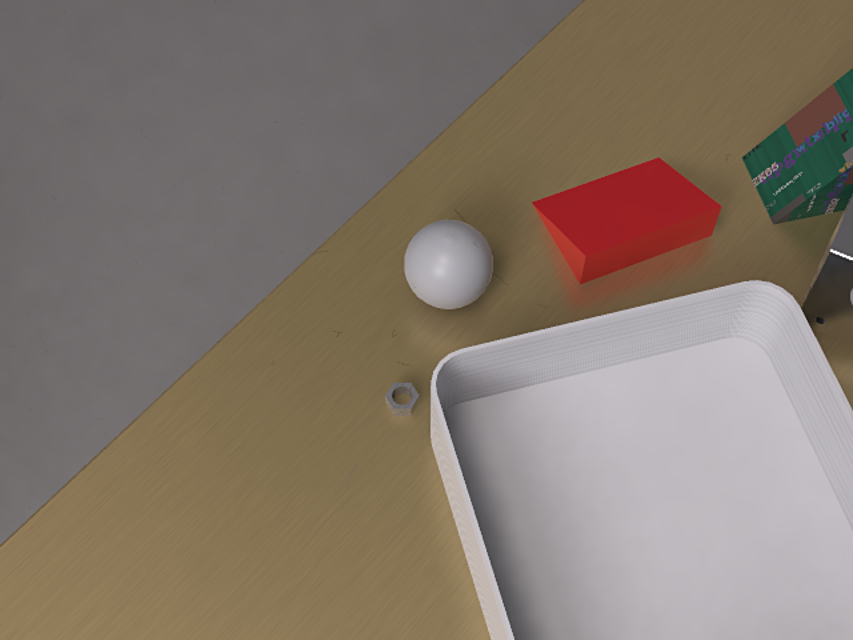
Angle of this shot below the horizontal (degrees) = 59
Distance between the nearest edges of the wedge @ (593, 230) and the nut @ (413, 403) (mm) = 95
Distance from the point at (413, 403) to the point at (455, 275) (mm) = 58
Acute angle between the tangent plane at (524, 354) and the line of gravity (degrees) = 0
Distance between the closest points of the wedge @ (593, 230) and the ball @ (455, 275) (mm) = 37
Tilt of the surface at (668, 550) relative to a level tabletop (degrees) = 0
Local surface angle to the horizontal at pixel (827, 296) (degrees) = 90
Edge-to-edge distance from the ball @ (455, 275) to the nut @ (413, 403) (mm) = 37
